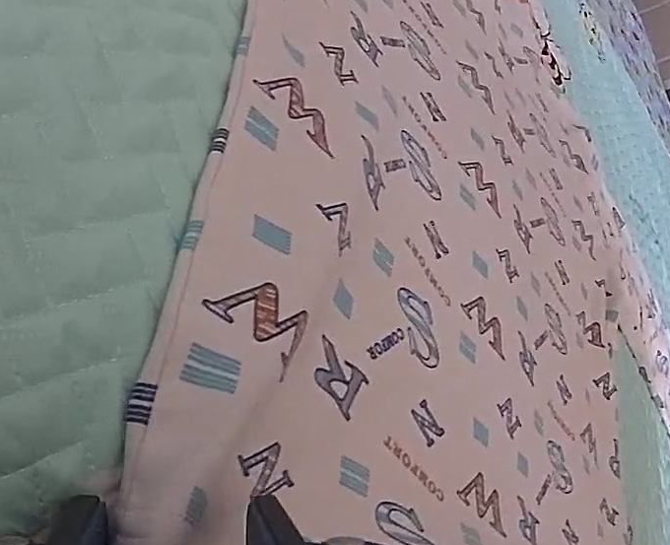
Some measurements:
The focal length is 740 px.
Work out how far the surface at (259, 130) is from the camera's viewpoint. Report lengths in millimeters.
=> 234 millimeters or so.
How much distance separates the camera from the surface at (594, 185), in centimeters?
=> I'd estimate 60.9 centimeters.
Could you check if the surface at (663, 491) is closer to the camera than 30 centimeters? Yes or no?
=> No
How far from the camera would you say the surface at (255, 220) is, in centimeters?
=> 21.8 centimeters, roughly.
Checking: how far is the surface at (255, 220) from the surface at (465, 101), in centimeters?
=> Roughly 22.4 centimeters in a straight line.
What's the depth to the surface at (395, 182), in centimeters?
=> Approximately 29.9 centimeters.
